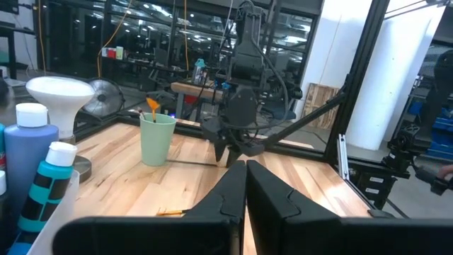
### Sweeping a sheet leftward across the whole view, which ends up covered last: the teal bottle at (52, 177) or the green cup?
the teal bottle

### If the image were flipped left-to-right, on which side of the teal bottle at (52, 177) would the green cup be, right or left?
left

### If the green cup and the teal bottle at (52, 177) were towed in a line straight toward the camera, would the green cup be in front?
no

